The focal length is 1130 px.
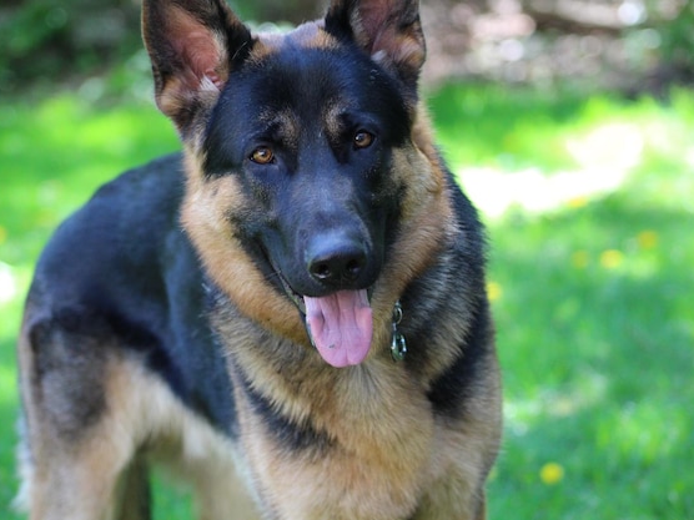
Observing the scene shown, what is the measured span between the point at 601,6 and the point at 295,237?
9291 mm

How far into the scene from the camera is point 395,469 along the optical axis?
3.77 m

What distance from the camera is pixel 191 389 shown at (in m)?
4.60

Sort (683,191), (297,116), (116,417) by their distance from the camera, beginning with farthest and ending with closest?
(683,191) → (116,417) → (297,116)

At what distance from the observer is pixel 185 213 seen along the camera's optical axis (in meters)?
4.01

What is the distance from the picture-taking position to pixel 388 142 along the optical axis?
3676 millimetres

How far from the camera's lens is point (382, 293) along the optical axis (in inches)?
150

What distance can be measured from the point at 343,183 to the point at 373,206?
0.46 feet

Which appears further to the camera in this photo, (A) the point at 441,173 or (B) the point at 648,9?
(B) the point at 648,9

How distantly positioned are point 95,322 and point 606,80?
23.6ft

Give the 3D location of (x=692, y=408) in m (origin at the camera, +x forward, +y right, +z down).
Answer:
(5.30, 1.62, 0.70)

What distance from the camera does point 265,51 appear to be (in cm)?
383

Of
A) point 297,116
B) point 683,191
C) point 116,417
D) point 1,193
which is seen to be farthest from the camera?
point 1,193

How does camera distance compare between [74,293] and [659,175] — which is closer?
[74,293]

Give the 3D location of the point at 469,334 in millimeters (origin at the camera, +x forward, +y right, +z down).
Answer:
(3949, 431, 263)

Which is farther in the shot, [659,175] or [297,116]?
[659,175]

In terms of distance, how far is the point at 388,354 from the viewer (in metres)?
3.90

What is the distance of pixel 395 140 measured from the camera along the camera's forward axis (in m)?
3.70

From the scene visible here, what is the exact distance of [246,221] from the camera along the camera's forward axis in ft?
12.3

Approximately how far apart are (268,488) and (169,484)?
4.59 feet

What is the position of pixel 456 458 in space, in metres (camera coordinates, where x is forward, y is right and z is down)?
(3.78, 0.37, 0.67)

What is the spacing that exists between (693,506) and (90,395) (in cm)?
254

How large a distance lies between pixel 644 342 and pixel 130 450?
9.22ft
